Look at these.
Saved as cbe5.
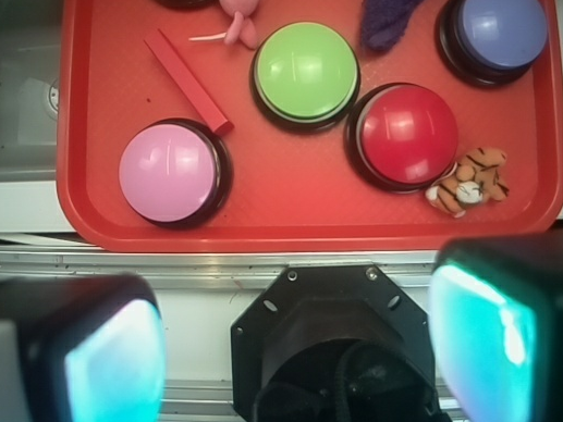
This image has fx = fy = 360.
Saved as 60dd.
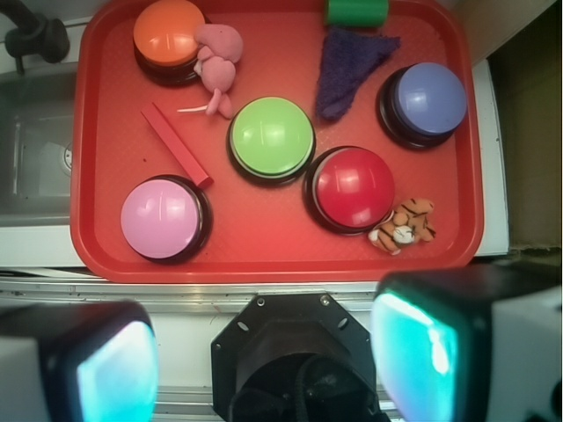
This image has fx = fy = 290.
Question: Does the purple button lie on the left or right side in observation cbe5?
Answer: left

